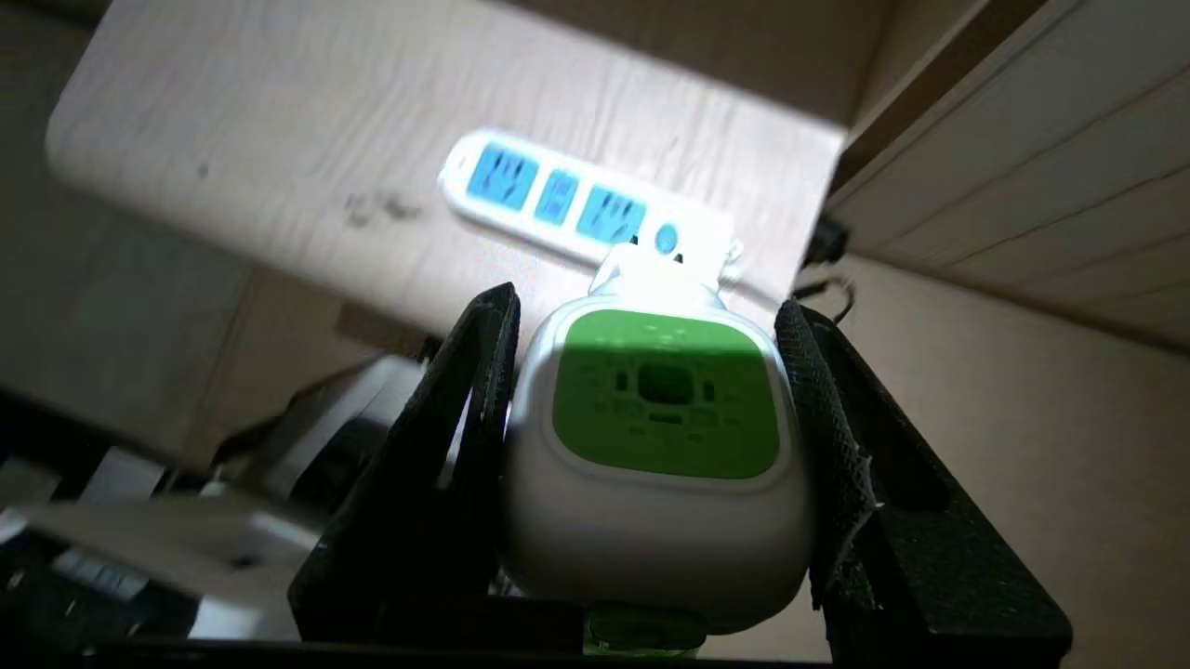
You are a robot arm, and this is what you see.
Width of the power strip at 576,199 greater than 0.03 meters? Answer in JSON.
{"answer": true}
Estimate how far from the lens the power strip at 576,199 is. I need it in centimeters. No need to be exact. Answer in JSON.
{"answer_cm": 34}
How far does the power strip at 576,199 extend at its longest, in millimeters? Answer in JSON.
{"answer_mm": 172}
